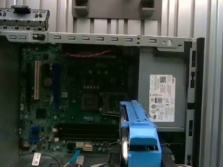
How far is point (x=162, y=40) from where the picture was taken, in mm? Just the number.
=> 327
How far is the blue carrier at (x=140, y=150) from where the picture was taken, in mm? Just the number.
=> 136
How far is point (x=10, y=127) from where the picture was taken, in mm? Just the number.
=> 461
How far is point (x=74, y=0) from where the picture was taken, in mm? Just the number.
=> 455
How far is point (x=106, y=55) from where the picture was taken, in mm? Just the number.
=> 345
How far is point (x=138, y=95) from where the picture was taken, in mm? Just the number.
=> 351
